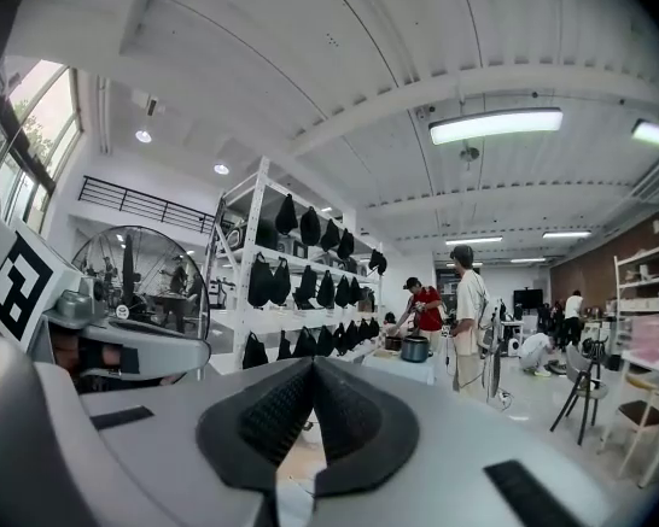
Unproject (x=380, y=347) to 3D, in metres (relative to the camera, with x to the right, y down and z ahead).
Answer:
(0.581, 0.936, 1.895)

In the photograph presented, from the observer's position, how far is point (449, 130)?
1.15m

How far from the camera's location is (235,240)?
1047 millimetres

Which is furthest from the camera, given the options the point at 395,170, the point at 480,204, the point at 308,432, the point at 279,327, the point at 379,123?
the point at 480,204

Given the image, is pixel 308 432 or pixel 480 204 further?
pixel 480 204

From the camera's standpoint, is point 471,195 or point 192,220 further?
point 192,220

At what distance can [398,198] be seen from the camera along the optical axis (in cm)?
296.5

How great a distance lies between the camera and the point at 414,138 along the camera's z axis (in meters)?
1.68

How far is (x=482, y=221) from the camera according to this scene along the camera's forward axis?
3207mm

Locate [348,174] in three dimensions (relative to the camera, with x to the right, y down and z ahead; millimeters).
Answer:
(277, -1269, 2450)

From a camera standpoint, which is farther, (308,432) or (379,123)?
(379,123)

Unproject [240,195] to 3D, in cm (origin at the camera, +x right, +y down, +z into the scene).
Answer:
(-63.0, -49.1, 117.6)

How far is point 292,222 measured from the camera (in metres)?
1.09

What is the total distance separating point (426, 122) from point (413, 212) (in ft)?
6.61

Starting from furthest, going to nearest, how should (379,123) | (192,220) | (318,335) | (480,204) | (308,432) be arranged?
(192,220) → (480,204) → (379,123) → (318,335) → (308,432)

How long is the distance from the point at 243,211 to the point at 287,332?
1040mm

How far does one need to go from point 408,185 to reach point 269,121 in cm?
208.9

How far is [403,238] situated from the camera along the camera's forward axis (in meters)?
4.70

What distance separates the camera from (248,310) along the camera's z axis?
857 mm

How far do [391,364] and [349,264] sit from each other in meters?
1.13

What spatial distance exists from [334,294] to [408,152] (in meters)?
1.87

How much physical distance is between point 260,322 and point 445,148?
2526 millimetres

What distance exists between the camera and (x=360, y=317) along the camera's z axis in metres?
1.89
